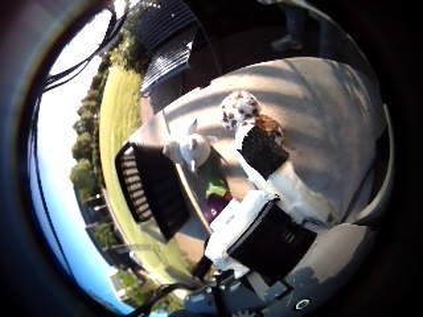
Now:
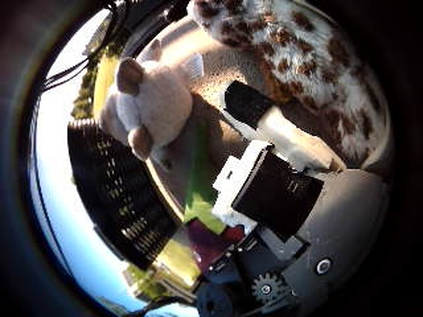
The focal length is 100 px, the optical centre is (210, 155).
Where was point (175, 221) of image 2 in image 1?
[189, 211]
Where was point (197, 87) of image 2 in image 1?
[212, 143]
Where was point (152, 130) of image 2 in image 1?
[197, 160]
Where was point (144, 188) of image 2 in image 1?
[175, 187]
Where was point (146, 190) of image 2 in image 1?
[176, 188]
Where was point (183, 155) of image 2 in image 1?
[203, 170]
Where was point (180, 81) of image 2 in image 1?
[207, 143]
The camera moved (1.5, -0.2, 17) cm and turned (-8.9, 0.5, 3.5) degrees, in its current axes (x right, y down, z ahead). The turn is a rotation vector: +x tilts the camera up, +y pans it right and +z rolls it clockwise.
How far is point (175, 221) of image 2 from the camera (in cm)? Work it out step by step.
Match in image 1: (189, 211)
Lens distortion: too large to triangulate
Estimated depth ≈ 21.1 cm
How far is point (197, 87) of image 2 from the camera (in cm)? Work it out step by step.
Match in image 1: (212, 143)
Lens distortion: too large to triangulate
Estimated depth ≈ 9.6 cm
